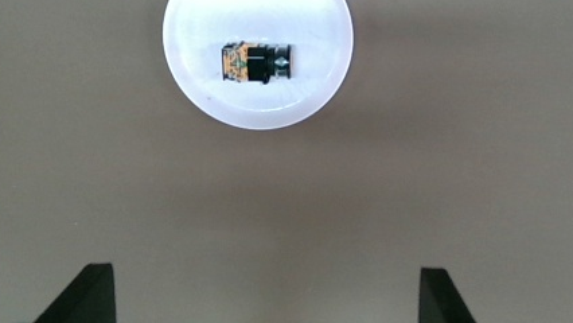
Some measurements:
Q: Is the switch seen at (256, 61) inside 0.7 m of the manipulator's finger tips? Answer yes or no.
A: yes
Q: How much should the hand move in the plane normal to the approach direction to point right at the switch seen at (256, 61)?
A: 0.034 m left, 0.048 m up
